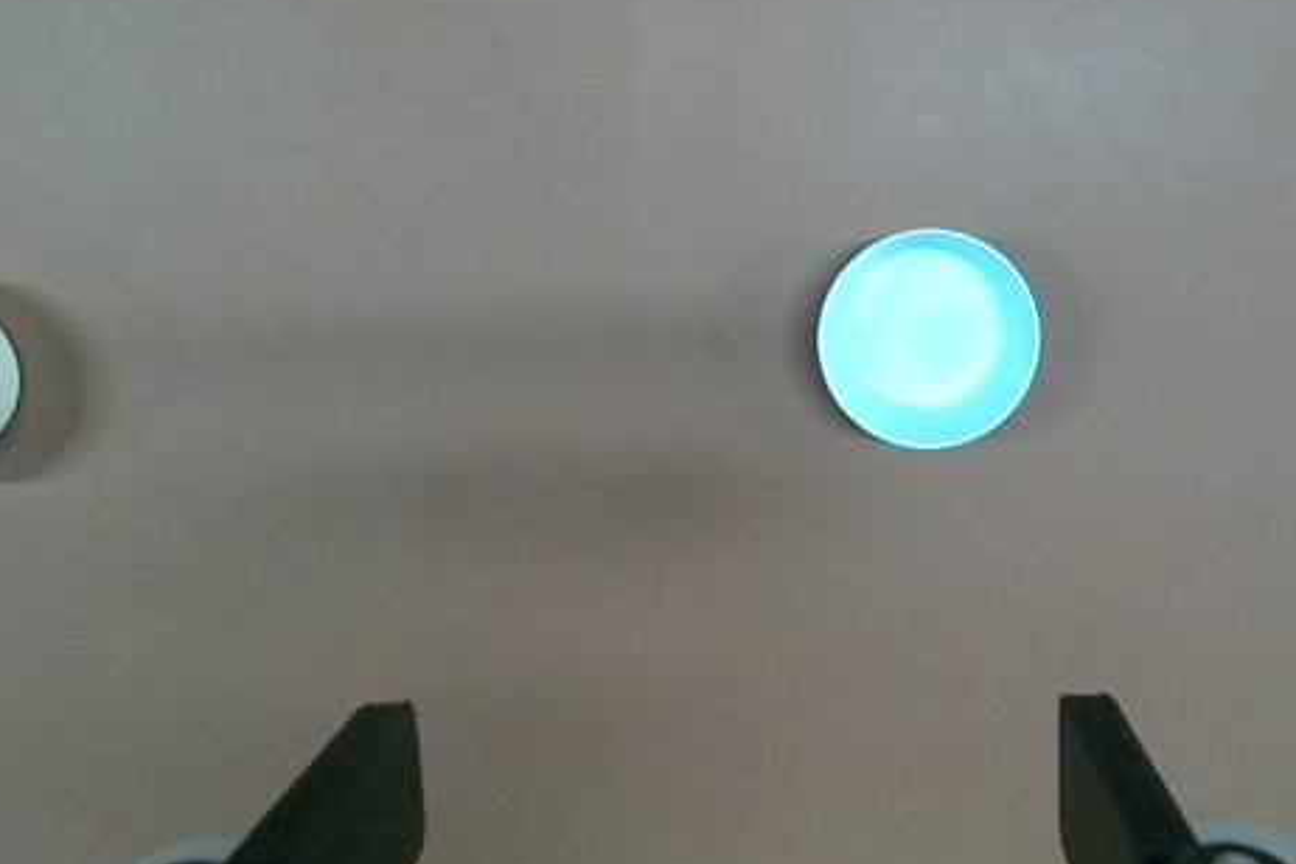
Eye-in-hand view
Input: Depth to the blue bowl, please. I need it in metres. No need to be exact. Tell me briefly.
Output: Depth: 0.62 m.
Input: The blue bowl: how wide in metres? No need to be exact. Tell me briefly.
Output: Around 0.12 m across.
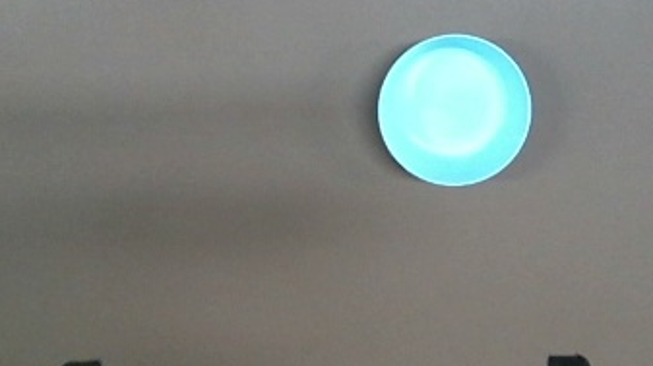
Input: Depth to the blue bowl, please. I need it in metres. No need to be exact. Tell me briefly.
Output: Depth: 0.62 m.
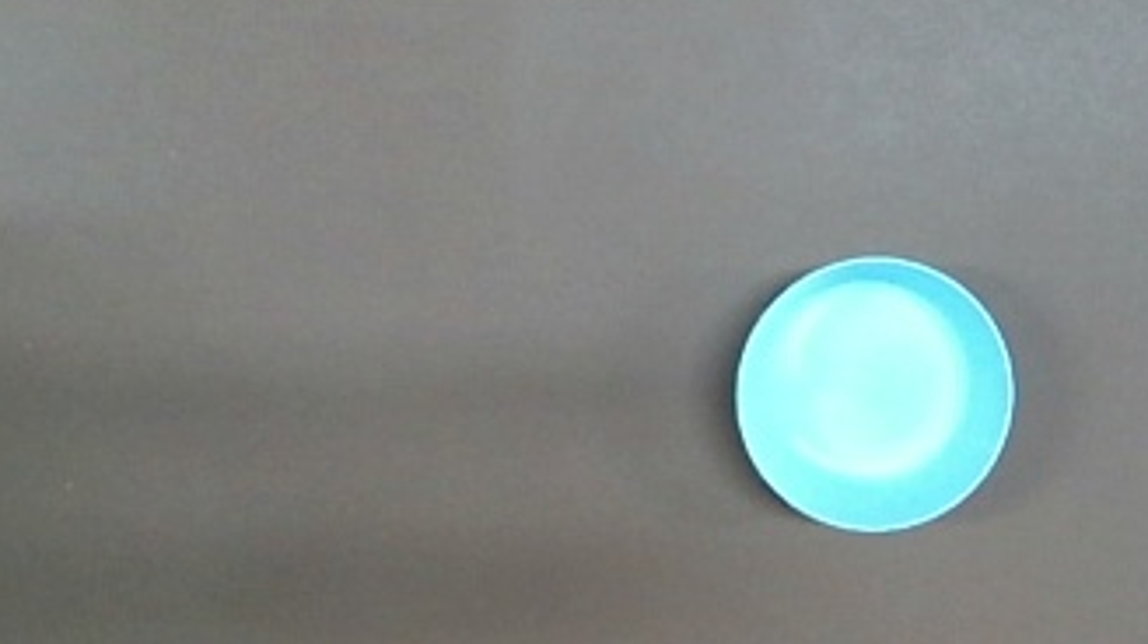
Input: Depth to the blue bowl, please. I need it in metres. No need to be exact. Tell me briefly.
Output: Depth: 0.62 m.
